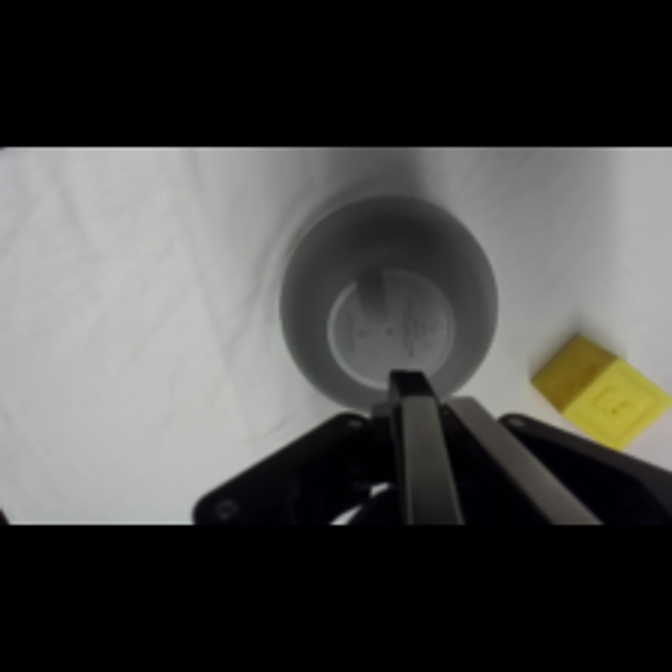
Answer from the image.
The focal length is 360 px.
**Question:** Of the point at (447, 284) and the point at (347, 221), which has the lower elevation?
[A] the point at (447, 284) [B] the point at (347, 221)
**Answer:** B

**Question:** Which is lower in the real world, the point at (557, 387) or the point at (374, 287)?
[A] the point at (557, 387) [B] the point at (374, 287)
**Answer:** A

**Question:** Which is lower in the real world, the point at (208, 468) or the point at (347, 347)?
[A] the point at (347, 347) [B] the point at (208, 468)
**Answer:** B

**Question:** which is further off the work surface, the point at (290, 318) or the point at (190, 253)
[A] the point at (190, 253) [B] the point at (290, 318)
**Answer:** B

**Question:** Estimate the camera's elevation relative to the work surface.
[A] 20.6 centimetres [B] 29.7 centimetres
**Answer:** B

